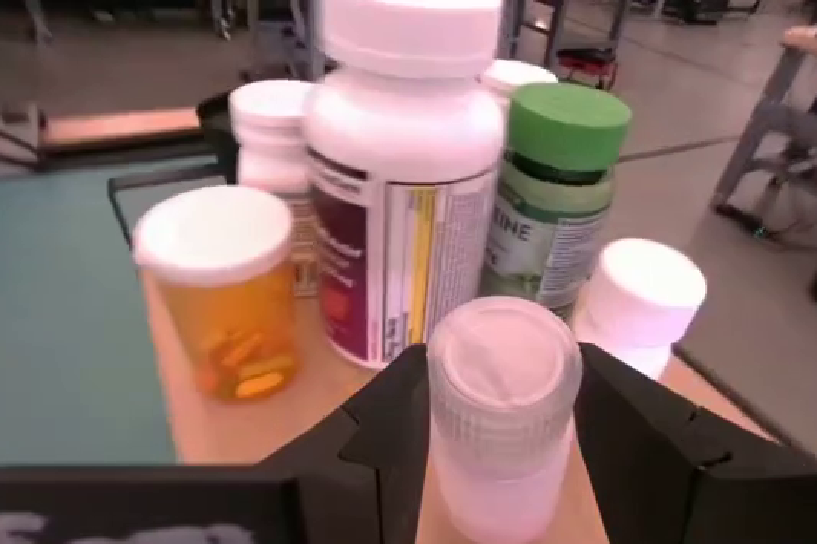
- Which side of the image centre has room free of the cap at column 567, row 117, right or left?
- Left.
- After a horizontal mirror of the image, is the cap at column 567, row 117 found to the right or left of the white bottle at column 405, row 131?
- Left.
